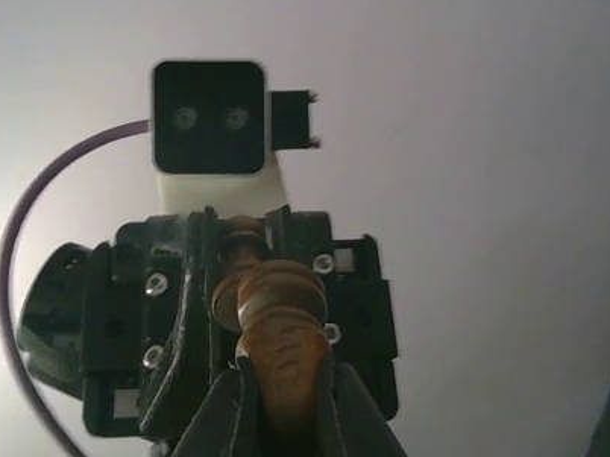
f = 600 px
> Would you say the spot at (513, 267) lies more than 30 cm from where the camera is? Return a boolean.
true
> Nearer to camera: the spot at (301, 371), or the spot at (173, 29)?
the spot at (301, 371)
> What's farther from the viewpoint: the spot at (484, 415) or the spot at (237, 84)?
the spot at (484, 415)
> Tell me the distance between the camera and the spot at (519, 390).
around 68.8 cm
> Estimate the camera's range to the spot at (496, 148).
around 67.7 cm
